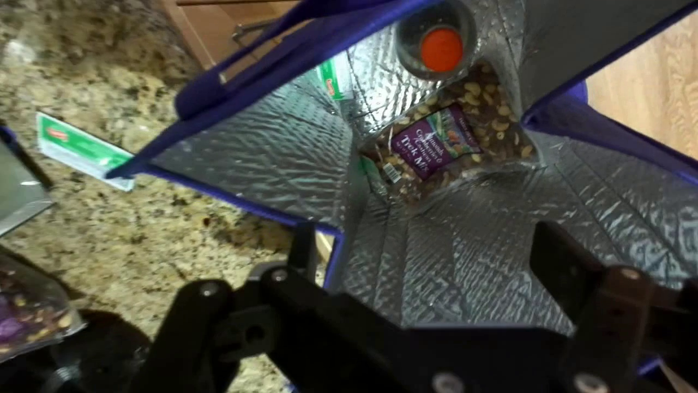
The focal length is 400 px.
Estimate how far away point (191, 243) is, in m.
0.425
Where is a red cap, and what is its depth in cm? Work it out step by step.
Position in the image: (443, 51)
Edges: (441, 28), (441, 72)
Size in pixels = 72 − 28 = 44 px
Real size ≈ 5.0 cm
Distance = focal length × real size ÷ size in pixels = 400 × 5.0 ÷ 44 = 45.5 cm
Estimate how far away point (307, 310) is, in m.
0.093
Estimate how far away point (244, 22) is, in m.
0.567
